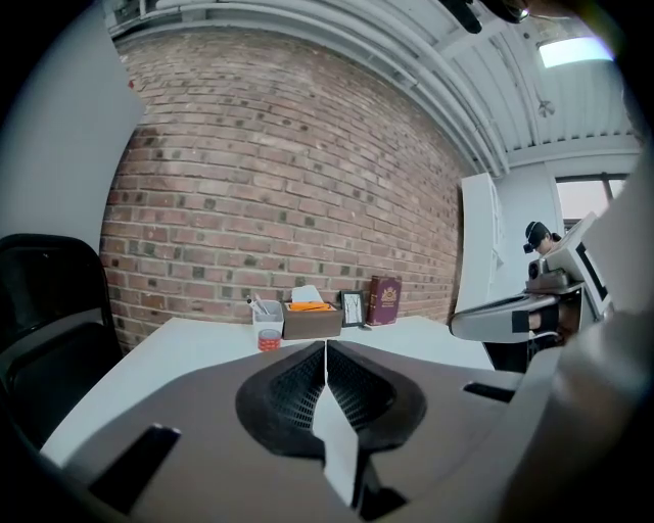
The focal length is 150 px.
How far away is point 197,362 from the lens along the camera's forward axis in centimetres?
25.8

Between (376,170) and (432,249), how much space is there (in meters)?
0.661

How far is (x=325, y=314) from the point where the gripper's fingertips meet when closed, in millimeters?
403

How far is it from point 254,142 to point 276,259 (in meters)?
0.470

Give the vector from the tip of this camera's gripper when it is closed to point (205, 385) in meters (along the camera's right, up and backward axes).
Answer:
(-0.057, 0.003, 0.067)

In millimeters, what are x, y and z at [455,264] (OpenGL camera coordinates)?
(1133, -13, -1128)

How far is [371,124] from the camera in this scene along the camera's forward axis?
2.264ft

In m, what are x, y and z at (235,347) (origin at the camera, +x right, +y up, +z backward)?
(-0.248, -0.235, -0.357)

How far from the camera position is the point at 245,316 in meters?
0.508

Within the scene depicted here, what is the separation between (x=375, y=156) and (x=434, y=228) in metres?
0.647

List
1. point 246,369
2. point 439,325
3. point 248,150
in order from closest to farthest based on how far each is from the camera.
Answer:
point 246,369, point 248,150, point 439,325

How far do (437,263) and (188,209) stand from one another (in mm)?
1420

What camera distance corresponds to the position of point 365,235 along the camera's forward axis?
0.701 metres

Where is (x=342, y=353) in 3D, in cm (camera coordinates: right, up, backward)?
(1.0, -5.6, -8.6)

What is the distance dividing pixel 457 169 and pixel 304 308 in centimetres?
191.8

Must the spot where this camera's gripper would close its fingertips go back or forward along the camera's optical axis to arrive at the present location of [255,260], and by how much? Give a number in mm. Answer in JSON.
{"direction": "forward", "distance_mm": 407}

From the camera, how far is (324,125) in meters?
0.582

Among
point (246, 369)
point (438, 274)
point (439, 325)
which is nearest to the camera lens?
point (246, 369)

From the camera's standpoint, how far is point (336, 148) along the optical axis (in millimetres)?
615

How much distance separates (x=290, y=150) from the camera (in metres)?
0.535

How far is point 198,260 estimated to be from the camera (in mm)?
436

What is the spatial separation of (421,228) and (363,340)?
78.0 centimetres

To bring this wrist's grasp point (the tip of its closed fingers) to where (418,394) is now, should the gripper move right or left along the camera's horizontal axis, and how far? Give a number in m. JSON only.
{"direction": "right", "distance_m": 0.026}

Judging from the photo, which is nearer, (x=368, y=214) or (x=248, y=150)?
(x=248, y=150)

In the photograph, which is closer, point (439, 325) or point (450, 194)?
point (439, 325)

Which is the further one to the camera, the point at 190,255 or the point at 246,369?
the point at 190,255

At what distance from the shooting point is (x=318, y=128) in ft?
1.877
